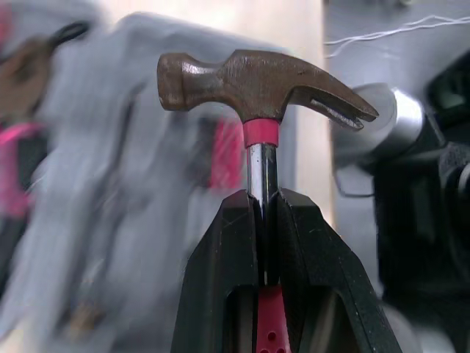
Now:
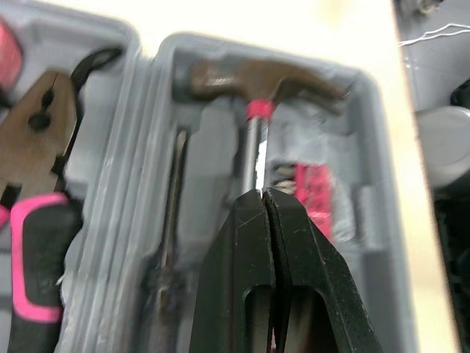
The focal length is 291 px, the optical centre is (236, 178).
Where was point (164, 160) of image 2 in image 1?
[115, 111]
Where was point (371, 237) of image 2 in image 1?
hidden
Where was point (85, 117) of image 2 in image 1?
[55, 76]
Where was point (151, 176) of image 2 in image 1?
[104, 121]
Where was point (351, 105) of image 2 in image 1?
hidden
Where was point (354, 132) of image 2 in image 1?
hidden
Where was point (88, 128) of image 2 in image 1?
[57, 85]
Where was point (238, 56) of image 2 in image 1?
[180, 34]
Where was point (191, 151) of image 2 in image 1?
[137, 106]
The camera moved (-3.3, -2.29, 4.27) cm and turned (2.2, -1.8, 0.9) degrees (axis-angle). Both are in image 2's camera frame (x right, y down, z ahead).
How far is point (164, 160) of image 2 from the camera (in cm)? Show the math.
Same point in image 1: (115, 111)
Lens distortion: small
Corrected for the turn = (115, 111) rotated by (-2.2, 1.8, -0.9) degrees = (126, 125)
Shift in x = 126 - 164 = -38 px
Pixels from centre = 126 - 236 = -110 px
Depth = (focal length · move right - pixels from centre · move ahead) / shift = (291 · (-3.3) - (-110) · 4.27) / (-38) = (-960.3 - (-469.7)) / (-38) = -490.6 / (-38) = 12.9 cm
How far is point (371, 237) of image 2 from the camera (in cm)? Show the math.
Same point in image 1: hidden, so can't triangulate
Depth ≈ 13.3 cm
